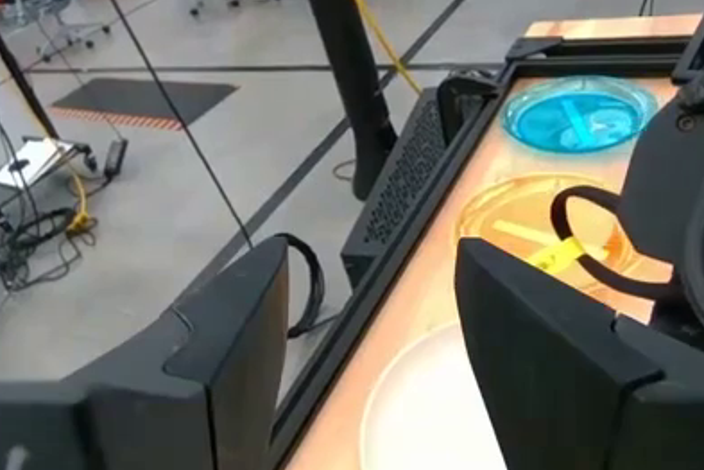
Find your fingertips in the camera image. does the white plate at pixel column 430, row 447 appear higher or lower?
lower
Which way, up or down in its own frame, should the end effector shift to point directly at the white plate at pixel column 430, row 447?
down
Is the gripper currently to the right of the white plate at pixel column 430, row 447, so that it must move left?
no
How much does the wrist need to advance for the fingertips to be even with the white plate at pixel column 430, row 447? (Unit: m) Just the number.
0.192
